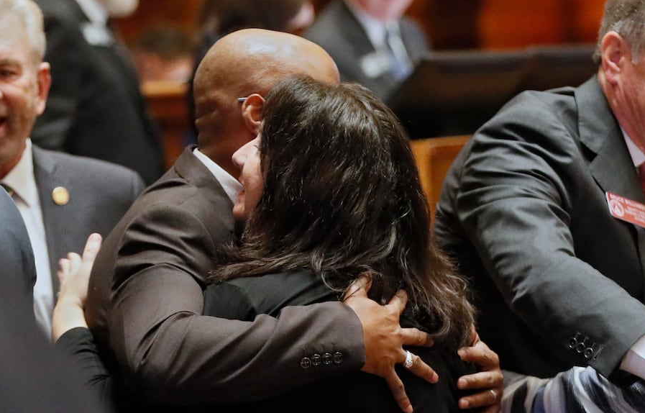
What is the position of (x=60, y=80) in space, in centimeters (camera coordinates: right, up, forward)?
(-73, 35, 709)

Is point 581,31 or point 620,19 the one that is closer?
point 620,19

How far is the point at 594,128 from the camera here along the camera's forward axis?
5.00 meters

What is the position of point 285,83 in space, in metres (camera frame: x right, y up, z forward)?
(-0.06, 0.19, 3.86)

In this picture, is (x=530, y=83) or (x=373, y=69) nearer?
(x=530, y=83)

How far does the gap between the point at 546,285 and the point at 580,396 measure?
0.65ft

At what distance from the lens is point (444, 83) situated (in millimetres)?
6903

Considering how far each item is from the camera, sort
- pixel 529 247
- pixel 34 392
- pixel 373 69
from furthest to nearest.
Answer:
pixel 373 69
pixel 529 247
pixel 34 392

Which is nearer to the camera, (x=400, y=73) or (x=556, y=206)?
(x=556, y=206)

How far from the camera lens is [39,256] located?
16.9ft

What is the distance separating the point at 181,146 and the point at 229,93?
18.3 ft

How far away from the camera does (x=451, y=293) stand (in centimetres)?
395

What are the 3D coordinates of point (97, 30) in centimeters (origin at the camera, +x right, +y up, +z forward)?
(-67, 52, 754)

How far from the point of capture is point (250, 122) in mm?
4291

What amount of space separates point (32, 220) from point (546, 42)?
1088 cm

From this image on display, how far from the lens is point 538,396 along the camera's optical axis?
14.6 ft

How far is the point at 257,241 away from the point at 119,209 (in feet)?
5.17

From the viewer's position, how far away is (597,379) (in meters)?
4.29

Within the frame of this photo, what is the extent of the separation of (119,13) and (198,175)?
397 cm

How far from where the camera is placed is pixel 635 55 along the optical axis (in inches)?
195

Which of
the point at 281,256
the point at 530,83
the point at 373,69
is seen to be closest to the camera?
the point at 281,256

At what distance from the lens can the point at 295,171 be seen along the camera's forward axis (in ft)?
12.3

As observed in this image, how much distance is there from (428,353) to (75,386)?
179 centimetres
